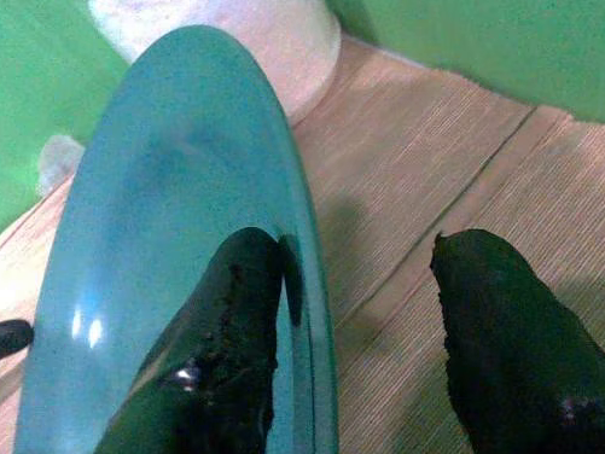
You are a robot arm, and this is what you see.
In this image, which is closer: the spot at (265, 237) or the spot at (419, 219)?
the spot at (265, 237)
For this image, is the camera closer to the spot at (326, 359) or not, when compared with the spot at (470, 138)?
yes
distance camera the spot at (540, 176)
19.1 cm
